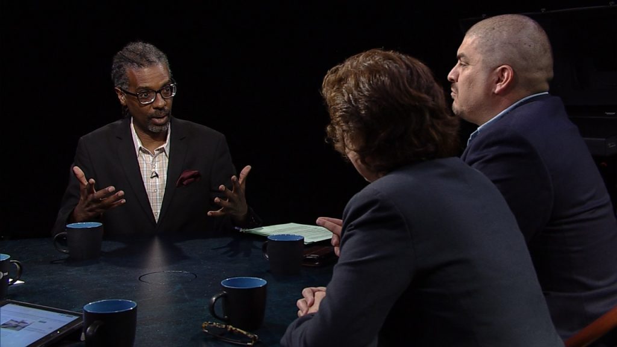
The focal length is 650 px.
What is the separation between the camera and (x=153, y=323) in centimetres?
145

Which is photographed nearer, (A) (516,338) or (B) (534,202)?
(A) (516,338)

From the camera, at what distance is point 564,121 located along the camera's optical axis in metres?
2.00

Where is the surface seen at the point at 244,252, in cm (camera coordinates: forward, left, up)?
(223, 22, -27)

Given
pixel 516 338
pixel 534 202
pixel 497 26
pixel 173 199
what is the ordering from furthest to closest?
pixel 173 199
pixel 497 26
pixel 534 202
pixel 516 338

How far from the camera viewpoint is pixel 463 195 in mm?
1199

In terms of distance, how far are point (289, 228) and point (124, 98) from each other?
3.77ft

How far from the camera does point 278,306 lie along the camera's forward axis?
162 cm

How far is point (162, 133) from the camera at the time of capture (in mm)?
3105

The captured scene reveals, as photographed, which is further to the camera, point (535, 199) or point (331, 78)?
point (535, 199)

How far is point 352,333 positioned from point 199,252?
117 centimetres

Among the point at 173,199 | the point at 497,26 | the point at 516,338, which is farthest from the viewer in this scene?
the point at 173,199

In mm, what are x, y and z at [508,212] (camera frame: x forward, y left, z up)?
(1278, -396, -77)

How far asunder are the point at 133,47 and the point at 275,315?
6.66 ft

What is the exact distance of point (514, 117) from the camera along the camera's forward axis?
1.98m

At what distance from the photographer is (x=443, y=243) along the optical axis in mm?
1139

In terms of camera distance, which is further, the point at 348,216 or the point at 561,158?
the point at 561,158

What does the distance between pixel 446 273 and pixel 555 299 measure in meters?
0.83

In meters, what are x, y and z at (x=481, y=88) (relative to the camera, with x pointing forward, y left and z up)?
(2.20, -0.59, 0.29)

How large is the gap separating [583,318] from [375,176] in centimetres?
87

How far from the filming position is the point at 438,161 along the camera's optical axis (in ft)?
4.11

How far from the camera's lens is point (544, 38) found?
86.2 inches

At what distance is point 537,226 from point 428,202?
0.80m
